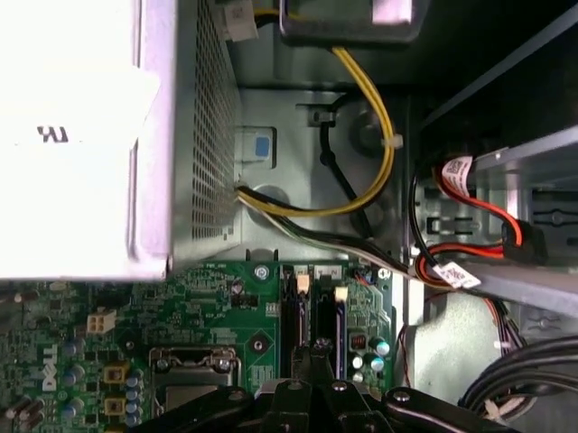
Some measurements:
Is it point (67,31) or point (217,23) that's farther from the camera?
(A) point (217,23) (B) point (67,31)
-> (A) point (217,23)
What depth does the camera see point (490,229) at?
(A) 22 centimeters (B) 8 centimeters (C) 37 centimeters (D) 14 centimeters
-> (A) 22 centimeters
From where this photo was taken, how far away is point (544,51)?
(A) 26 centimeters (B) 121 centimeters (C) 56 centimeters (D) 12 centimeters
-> (D) 12 centimeters
